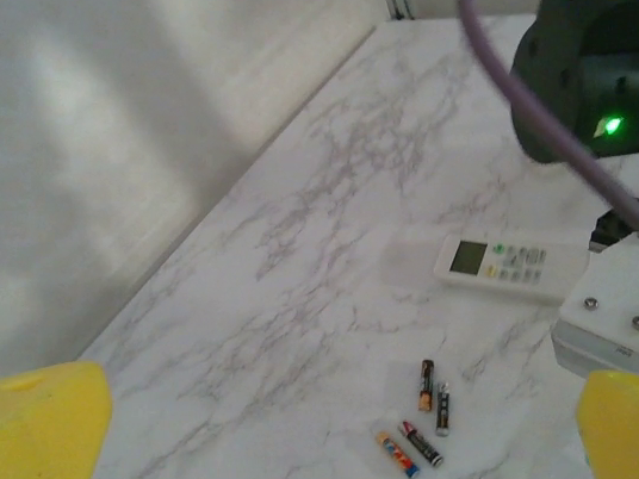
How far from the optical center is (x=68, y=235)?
0.577 meters

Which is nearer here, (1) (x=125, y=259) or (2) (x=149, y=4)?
(2) (x=149, y=4)

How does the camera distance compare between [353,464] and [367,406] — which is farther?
[367,406]

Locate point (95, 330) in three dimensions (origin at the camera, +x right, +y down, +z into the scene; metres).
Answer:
(-0.299, 0.122, 0.632)

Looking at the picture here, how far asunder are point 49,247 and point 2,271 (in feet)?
0.173

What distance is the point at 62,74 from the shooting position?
20.75 inches

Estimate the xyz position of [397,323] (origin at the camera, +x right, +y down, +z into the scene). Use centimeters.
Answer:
(7.4, 8.0, 43.9)

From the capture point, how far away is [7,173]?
20.27 inches

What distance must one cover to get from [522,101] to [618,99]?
34mm

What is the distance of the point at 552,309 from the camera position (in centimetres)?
38.6

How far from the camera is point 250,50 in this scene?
27.36 inches

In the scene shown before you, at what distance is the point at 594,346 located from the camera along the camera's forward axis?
186 millimetres

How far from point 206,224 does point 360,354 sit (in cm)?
33.4

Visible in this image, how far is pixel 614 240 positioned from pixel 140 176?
555 mm

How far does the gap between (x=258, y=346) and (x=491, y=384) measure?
0.779ft

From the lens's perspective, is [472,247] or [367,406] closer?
[367,406]

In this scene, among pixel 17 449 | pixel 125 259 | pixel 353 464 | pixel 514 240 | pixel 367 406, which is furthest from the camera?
pixel 125 259

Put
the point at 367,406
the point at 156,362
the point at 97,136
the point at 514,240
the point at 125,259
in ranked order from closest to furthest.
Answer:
the point at 367,406, the point at 514,240, the point at 156,362, the point at 97,136, the point at 125,259

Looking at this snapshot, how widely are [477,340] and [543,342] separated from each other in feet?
0.172

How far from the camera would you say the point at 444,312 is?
0.426 m

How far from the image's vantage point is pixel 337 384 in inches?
16.70

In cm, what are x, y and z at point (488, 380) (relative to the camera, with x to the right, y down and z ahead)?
(13.7, 11.4, 36.9)

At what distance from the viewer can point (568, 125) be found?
0.162 metres
